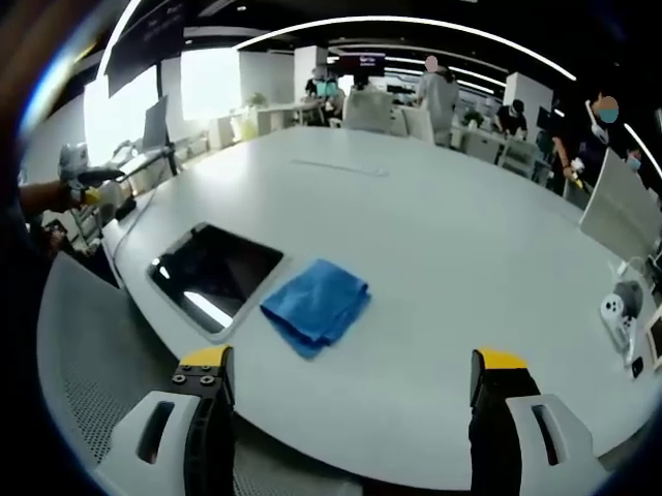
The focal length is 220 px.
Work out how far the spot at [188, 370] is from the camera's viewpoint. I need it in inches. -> I'd say 2.7 in.
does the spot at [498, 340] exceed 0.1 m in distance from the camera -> yes
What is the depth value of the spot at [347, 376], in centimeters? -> I'd say 18.9 cm.
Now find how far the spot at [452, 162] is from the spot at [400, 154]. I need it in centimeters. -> Approximately 21.7 cm.
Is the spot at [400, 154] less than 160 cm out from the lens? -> yes
